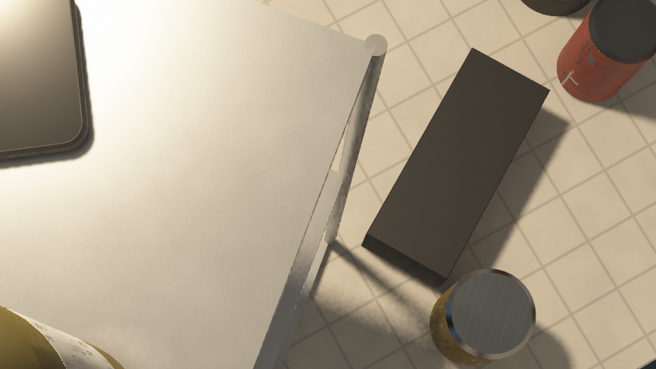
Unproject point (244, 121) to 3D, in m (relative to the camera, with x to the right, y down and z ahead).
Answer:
(-0.037, -0.028, 0.481)

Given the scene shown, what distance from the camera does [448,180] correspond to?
3.135ft

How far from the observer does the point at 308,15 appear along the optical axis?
1054mm

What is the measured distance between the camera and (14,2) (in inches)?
18.90

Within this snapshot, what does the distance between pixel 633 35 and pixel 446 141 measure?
0.181m

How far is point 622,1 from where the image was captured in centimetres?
93.8

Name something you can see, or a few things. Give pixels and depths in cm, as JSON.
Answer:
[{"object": "can", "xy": [610, 46], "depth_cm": 92.9}, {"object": "box", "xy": [455, 169], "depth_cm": 95.8}]

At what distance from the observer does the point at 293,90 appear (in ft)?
1.590

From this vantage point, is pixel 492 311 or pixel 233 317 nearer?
pixel 233 317

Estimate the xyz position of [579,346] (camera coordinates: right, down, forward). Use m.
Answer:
(0.228, 0.147, 0.995)

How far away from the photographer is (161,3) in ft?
1.612

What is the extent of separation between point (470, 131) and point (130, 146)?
0.534 metres

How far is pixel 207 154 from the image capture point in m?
0.477

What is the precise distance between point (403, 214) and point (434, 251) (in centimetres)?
4.2

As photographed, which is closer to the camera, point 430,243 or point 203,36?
point 203,36

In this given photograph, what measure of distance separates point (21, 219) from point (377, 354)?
565mm

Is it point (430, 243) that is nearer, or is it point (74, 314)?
point (74, 314)

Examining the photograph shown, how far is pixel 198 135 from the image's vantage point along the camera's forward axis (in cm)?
47.9
